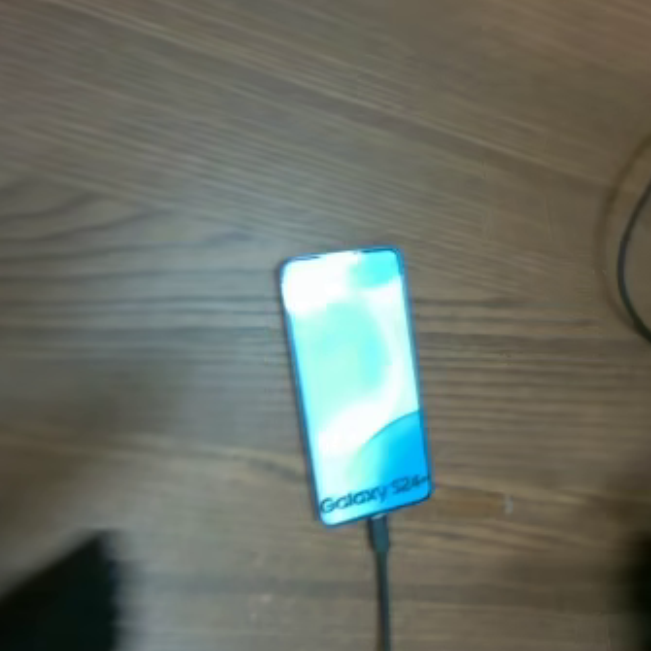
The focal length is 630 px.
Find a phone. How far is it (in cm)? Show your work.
Location: (342, 286)
Endpoints: (338, 254), (379, 513)
Size in the image = sqrt((379 - 338)^2 + (513 - 254)^2) = 262 px
True size ≈ 15.6 cm
Distance from the camera = focal length * true size / size in the image = 630 * 15.6 / 262 = 37.5 cm
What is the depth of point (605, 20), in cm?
44.9
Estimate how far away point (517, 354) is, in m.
0.426
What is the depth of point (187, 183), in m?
0.342
